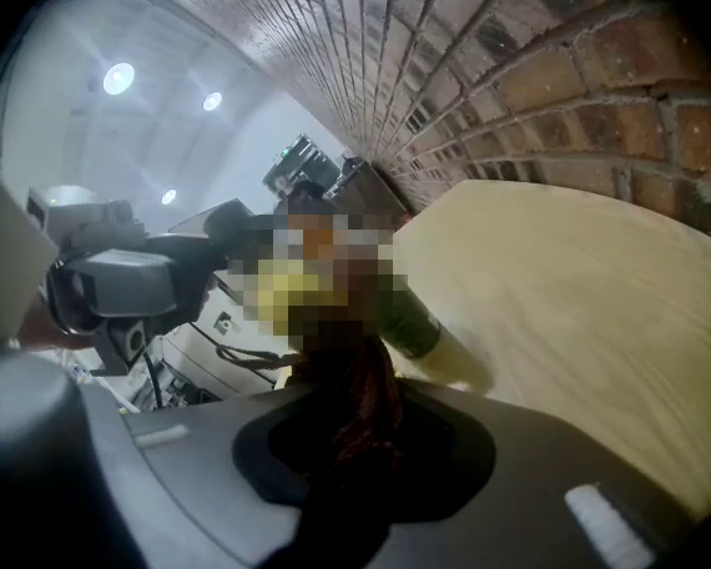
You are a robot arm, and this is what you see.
Query: whats closer to the camera the bottle at (408,325) or point (220,155)
Result: the bottle at (408,325)
Query: Any idea how far the bottle at (408,325) is from point (536,353)? Write numbers in words.
Result: ten centimetres
Query: More than 57 centimetres between the camera and point (404,247)?
Result: no
Query: how far away is point (368,200) from the camera in this shot
Write numbers in words.
Result: one hundred seventy-six centimetres
Query: Does point (536,353) or point (482,240) sit farther from the camera?
Result: point (482,240)
Query: dist point (368,200) to point (404,247)? Write numbers in words.
Result: one hundred fifty-seven centimetres
